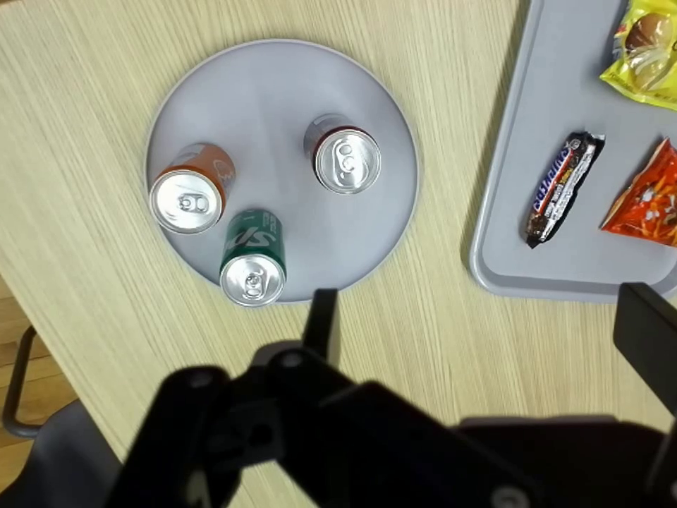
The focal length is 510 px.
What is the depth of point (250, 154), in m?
0.501
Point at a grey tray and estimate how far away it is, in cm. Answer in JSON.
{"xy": [575, 269], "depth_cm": 62.6}
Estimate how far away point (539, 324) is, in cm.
65.1
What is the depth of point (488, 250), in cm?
59.3
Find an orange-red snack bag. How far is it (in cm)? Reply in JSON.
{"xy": [663, 210], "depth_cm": 56.5}
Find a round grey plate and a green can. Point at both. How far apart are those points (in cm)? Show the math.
Round grey plate: pixel (249, 97), depth ≈ 48.1 cm
Green can: pixel (252, 265), depth ≈ 43.2 cm
Offset across the image ≈ 15.6 cm
Depth offset = 48.1 − 43.2 = 4.9 cm
Straight-line distance = √(offset across the image² + depth offset²) = √(15.6² + 4.9²) = 16.4 cm
